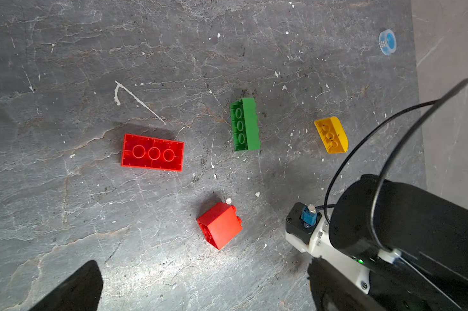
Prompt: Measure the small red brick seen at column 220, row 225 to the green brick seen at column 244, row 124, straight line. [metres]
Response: roughly 0.120m

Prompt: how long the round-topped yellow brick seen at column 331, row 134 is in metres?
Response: roughly 0.064m

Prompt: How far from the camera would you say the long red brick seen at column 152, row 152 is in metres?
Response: roughly 0.231m

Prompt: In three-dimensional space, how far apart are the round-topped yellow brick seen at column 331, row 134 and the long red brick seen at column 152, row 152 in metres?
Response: roughly 0.308m

